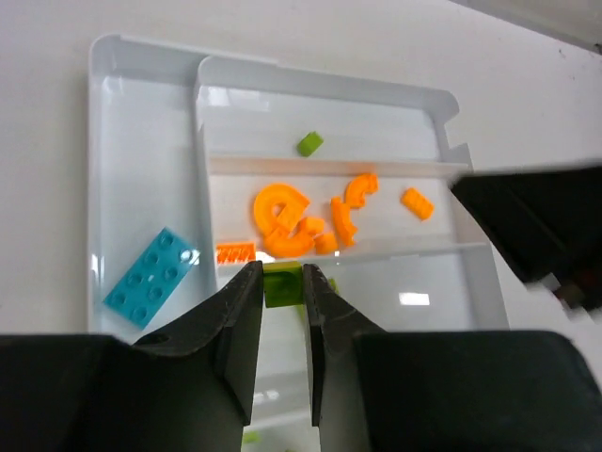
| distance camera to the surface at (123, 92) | 28.1 cm |
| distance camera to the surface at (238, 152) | 30.6 cm |
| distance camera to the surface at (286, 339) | 28.8 cm |
